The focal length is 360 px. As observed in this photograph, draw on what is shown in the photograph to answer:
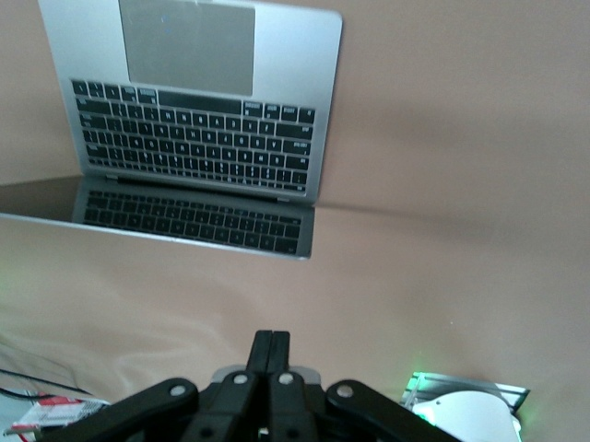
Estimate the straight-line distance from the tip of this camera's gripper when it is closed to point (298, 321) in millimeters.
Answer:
410

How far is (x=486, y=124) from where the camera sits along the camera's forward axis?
0.382 m

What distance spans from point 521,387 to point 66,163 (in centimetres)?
77.0

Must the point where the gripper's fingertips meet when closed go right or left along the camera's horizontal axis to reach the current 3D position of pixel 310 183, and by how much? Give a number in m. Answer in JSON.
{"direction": "right", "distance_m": 0.026}

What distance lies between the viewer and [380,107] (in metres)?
0.383

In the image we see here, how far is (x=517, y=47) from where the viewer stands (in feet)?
1.122

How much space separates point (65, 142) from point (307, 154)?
11.88 inches

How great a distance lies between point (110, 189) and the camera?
42.6cm

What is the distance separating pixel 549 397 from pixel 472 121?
51.7 cm

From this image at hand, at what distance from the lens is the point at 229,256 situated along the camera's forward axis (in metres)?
0.510

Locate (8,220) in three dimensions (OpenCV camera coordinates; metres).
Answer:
(-0.424, -0.003, 0.518)

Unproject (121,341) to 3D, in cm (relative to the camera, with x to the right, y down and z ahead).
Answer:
(-31.4, 21.2, 63.1)

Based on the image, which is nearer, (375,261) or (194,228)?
(194,228)

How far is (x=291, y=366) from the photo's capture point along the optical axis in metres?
0.134

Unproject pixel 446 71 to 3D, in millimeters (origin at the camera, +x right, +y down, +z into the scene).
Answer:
(151, -153, 359)

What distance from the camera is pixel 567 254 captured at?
454 millimetres

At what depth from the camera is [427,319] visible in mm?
533

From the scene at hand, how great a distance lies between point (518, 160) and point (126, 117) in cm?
45.0

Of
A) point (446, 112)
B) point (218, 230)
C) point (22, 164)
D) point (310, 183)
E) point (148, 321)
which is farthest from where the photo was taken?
point (148, 321)

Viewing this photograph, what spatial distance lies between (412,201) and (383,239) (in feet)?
0.213

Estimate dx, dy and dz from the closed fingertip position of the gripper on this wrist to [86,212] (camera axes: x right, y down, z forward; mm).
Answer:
(-198, -70, 186)

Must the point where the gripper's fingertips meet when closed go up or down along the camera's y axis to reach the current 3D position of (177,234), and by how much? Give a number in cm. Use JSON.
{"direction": "up", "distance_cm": 4.9}

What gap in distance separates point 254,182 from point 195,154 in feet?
0.254

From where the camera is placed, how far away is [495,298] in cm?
50.1

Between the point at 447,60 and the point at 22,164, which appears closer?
the point at 447,60

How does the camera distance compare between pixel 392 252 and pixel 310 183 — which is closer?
pixel 310 183

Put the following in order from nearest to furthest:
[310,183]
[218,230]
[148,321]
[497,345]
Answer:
[218,230] → [310,183] → [497,345] → [148,321]
